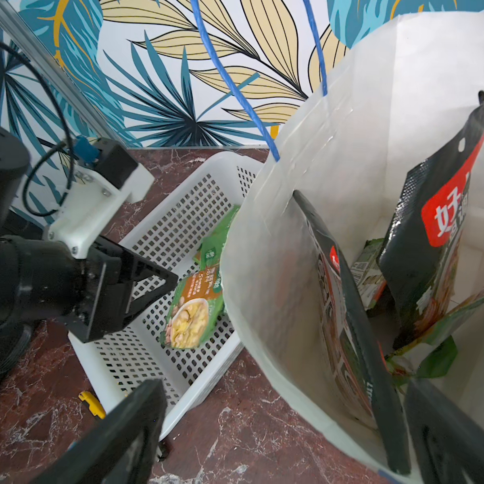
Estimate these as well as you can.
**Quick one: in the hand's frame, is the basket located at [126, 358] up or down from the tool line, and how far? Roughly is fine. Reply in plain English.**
The TCP, moving up or down in gripper coordinates to center on the basket located at [126, 358], needs to go 22 cm down.

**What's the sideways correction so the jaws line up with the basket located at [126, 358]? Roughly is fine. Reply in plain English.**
The arm's lateral step to align the jaws with the basket located at [126, 358] is 22 cm to the left.

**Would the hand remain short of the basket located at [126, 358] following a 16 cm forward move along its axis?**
Yes.

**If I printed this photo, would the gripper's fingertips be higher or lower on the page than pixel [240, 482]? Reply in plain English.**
In the photo, the gripper's fingertips appear higher than pixel [240, 482].

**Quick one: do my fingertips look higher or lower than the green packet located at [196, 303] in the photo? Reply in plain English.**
The fingertips are lower in the photo.

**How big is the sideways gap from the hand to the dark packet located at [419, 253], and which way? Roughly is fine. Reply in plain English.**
The TCP must translate sideways to align with the dark packet located at [419, 253], by 10 cm to the right.

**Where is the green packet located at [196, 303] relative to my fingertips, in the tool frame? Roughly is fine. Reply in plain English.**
Measured from the fingertips in the end effector's frame, the green packet located at [196, 303] lies 13 cm to the left, 18 cm down and 27 cm forward.

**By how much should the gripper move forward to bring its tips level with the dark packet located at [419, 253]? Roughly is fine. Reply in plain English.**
The along-axis distance from the fingertips to the dark packet located at [419, 253] works out to 12 cm.

